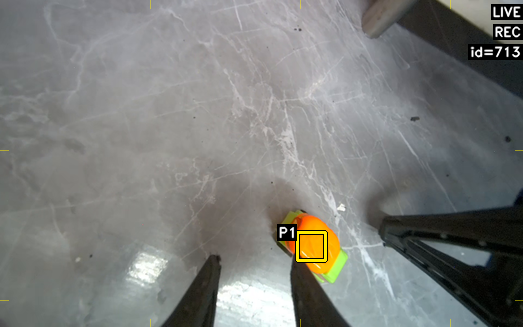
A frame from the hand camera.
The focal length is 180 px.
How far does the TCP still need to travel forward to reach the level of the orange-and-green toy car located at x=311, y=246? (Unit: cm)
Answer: 1.1 centimetres
